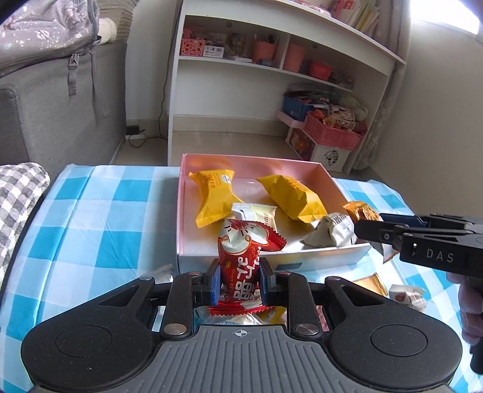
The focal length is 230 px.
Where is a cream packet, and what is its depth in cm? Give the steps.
Pixel: (260, 213)
Endpoints: (231, 211), (274, 218)
Span in pixels = √((274 − 231)² + (218 − 211)²) = 44 px
Actual span ≈ 5.8 cm
Distance from the camera = focal length × actual span ÷ span in pixels = 230 × 5.8 ÷ 44 = 30.3 cm
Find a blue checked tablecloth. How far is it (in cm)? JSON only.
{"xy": [91, 218], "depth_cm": 26.7}
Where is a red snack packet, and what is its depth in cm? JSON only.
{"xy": [241, 266], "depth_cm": 12.8}
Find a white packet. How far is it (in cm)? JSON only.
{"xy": [332, 231], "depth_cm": 27.2}
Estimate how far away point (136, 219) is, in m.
0.286
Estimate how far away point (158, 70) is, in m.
0.910
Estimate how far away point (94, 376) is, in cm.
3.4
